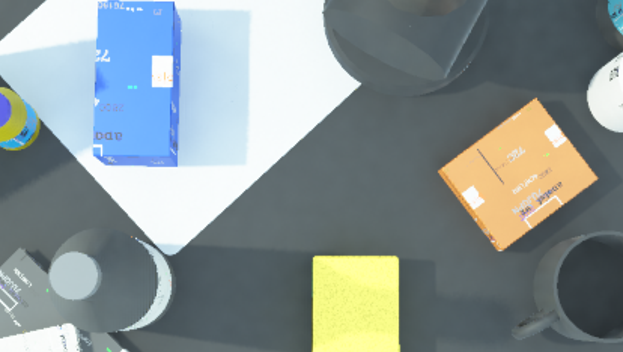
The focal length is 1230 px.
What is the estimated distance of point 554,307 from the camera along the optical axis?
1005 mm

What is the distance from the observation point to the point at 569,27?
110.0 centimetres

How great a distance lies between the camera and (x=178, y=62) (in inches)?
41.95

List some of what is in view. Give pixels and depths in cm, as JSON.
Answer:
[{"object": "sponge", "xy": [355, 322], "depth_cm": 103.0}]

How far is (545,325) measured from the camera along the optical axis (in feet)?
3.284

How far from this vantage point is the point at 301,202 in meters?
1.078

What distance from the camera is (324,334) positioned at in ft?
3.374

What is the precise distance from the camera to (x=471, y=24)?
37.94 inches

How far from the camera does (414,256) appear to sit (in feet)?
3.527
